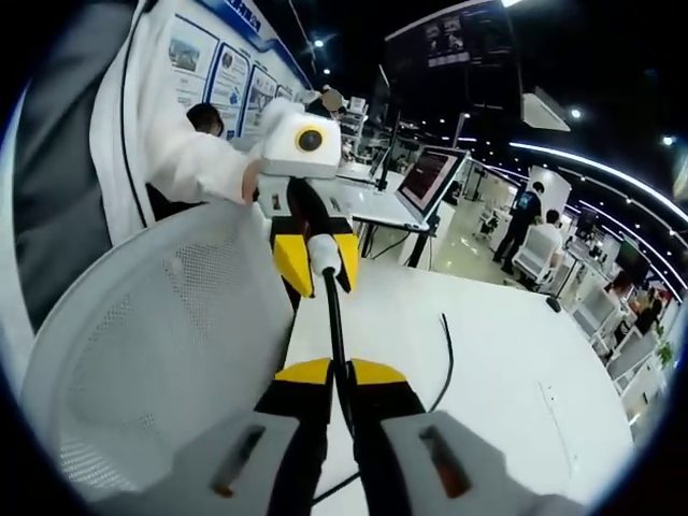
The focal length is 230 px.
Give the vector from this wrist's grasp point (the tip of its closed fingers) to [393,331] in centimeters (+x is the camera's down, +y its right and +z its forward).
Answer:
(8.1, 9.5, 30.5)

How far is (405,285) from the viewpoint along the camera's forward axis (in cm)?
59.2

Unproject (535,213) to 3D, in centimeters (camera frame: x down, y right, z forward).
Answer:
(-65.5, 268.5, 229.0)

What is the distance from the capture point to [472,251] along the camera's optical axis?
333.5cm

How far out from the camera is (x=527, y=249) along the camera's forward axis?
80.09 inches

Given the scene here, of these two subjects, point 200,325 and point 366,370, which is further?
point 200,325

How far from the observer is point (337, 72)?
3.384 m

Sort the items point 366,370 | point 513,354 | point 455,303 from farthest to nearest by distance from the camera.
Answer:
point 455,303 > point 513,354 > point 366,370

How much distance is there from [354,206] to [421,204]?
196 millimetres

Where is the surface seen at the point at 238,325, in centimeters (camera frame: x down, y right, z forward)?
(8.7, -14.1, 26.9)

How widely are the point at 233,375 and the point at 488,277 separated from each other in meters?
3.114

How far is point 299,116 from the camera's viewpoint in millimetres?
168

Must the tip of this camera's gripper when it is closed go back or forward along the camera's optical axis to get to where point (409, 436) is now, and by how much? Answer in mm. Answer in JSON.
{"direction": "back", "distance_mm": 77}

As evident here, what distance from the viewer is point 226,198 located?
0.262 metres

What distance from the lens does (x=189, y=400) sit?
0.161 meters

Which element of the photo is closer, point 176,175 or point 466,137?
point 176,175

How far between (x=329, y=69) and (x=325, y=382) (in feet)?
16.424

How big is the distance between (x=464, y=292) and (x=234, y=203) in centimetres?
65.0

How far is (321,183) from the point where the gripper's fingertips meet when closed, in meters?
0.166

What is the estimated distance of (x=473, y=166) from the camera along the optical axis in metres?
4.793

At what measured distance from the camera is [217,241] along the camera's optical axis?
251mm

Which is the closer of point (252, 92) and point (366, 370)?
point (366, 370)

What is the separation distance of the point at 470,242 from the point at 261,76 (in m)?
4.230

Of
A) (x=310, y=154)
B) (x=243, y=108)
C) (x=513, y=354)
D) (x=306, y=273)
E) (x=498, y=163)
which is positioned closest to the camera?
(x=306, y=273)

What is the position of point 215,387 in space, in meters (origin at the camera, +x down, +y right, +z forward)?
(0.149, -0.150, 0.202)

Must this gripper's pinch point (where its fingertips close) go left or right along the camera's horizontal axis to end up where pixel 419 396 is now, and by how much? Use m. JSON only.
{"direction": "right", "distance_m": 0.118}

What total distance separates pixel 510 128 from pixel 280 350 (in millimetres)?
5425
